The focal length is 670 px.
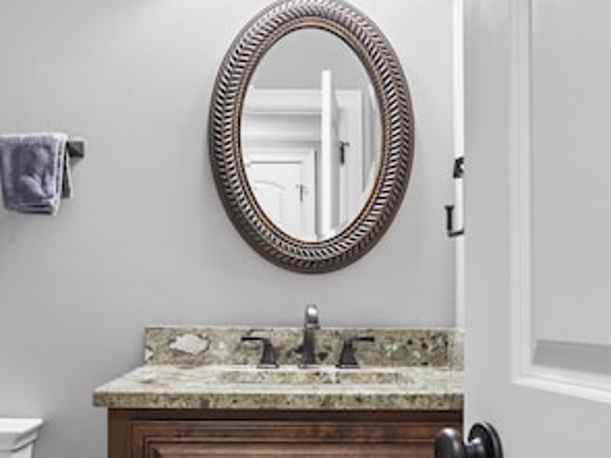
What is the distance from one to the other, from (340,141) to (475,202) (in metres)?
1.17

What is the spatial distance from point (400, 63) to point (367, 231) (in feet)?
1.58

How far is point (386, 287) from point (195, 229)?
556 mm

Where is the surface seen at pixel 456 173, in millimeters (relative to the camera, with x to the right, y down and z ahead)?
(389, -138, 1791)

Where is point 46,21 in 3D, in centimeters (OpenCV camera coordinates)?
(-72, -57, 191)

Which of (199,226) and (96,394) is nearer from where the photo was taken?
(96,394)

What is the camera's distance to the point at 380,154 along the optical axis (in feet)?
6.25

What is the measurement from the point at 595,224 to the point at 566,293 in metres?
0.07

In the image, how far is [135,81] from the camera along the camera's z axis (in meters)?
1.90

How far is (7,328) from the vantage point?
1.79 m

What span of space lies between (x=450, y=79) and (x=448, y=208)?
1.24ft

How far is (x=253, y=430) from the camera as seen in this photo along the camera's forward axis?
125 cm

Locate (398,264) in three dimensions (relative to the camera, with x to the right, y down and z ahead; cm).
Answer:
(26, 10, 189)

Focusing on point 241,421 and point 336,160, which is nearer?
point 241,421

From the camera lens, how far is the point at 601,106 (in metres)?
0.54

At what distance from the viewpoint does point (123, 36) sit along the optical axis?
1.92 m

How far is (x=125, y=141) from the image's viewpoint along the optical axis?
188 centimetres

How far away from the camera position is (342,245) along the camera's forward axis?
6.07ft

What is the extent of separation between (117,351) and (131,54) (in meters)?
0.82

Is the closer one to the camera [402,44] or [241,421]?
[241,421]

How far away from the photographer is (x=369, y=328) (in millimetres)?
1855
